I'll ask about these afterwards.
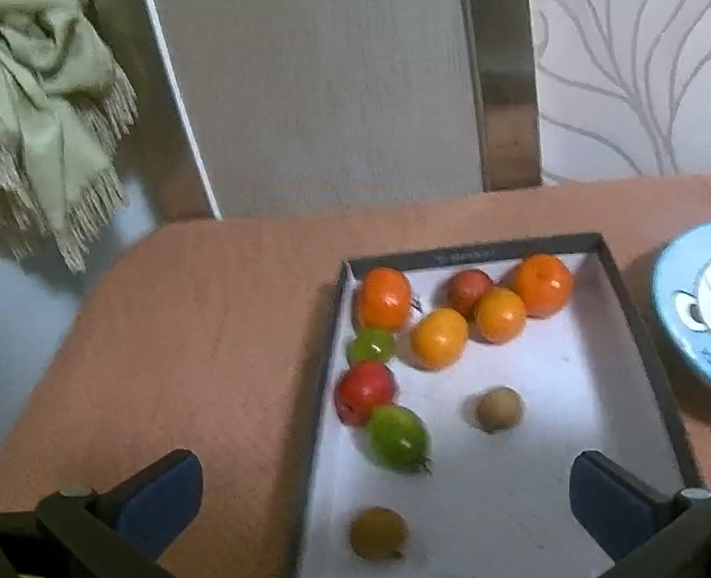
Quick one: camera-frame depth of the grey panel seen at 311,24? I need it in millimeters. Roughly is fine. 495 millimeters.
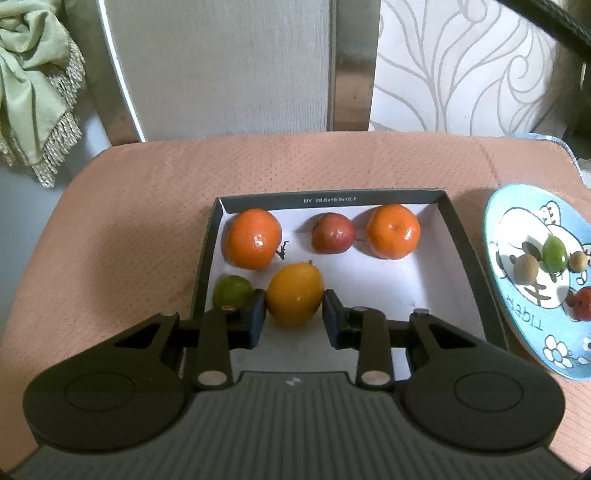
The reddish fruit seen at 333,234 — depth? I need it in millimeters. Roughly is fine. 186 millimeters.
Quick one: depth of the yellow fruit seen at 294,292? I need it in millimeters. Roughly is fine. 136 millimeters.
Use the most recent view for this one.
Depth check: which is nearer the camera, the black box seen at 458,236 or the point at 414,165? The black box seen at 458,236.
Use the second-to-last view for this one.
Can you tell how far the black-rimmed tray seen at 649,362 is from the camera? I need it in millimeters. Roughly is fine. 273 millimeters.
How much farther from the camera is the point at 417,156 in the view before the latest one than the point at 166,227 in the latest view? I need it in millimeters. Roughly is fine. 332 millimeters.
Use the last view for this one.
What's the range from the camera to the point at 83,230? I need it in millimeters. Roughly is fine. 234 millimeters.
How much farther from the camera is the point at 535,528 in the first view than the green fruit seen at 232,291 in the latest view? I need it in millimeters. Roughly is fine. 84 millimeters.
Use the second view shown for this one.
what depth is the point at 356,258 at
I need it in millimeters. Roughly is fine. 200 millimeters.
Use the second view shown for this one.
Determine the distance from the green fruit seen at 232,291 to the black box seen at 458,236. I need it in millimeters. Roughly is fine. 159 millimeters.
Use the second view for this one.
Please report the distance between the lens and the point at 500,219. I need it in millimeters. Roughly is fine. 207 millimeters.
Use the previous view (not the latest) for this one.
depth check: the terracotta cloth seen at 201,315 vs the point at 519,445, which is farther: The terracotta cloth seen at 201,315.
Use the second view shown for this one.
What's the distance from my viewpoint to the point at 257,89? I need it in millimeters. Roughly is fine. 324 millimeters.
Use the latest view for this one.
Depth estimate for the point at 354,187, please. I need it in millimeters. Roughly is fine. 255 millimeters.
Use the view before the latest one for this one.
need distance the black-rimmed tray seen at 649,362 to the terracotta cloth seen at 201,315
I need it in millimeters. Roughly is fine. 325 millimeters.
